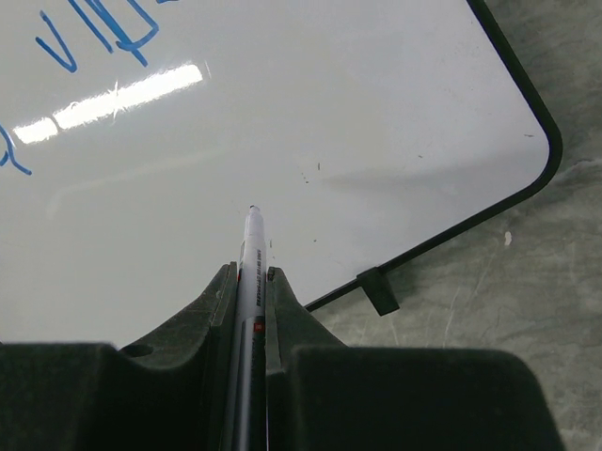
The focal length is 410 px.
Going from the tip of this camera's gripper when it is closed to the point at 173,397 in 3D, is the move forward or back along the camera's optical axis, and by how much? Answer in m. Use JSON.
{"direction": "back", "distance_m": 0.099}

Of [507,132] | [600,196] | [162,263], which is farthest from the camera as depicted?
[162,263]

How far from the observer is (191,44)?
0.702ft

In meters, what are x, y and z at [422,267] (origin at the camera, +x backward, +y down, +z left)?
(-0.267, 0.027, -0.077)

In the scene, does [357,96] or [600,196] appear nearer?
[357,96]

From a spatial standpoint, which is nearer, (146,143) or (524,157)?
(524,157)

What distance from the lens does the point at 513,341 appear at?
9.50 inches

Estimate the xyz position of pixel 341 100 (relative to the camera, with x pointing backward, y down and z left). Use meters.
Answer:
(-0.215, -0.065, -0.021)

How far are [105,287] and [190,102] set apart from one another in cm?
15.1

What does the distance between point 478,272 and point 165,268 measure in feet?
0.653

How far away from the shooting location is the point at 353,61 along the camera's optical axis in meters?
0.207

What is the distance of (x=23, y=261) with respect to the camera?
0.289 m

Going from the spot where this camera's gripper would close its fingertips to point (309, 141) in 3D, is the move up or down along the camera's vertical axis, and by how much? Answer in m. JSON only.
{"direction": "up", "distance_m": 0.064}

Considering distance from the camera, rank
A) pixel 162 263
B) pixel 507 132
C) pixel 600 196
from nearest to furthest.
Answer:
pixel 507 132
pixel 600 196
pixel 162 263

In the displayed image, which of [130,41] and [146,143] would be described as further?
[146,143]

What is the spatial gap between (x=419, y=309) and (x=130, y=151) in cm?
20.6

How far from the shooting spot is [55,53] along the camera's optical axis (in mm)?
226

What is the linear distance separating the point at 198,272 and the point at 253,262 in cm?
13.9

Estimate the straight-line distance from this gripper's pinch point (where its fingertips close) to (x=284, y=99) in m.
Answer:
0.111

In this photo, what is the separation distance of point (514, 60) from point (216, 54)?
14.7cm

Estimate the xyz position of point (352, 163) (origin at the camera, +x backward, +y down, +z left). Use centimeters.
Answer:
(-22.6, -3.4, -2.8)

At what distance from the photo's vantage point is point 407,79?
20.7 cm

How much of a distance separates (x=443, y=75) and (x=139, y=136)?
0.171 m

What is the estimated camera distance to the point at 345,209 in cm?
23.6

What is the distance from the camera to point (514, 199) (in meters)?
0.221

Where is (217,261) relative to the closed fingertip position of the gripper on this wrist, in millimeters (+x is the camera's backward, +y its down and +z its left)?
(-114, 5, 37)

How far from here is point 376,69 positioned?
0.207m
